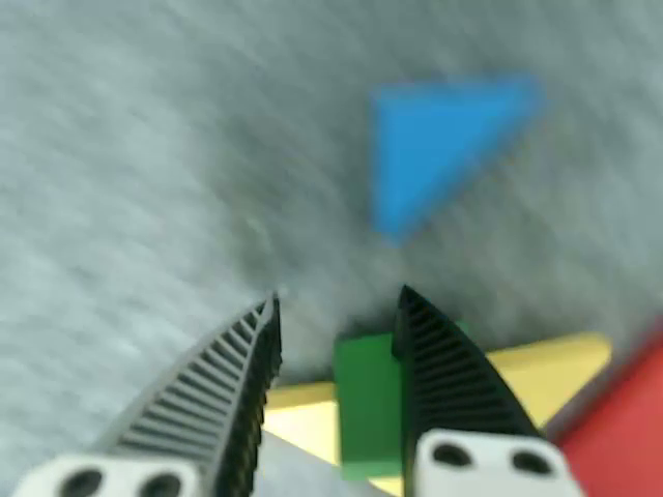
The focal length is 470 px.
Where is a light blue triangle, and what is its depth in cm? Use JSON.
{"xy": [436, 129], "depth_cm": 9.7}
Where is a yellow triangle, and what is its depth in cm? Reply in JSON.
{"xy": [546, 372], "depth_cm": 11.8}
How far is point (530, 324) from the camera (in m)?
0.122
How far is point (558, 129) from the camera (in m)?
0.107
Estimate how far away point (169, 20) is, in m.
0.101
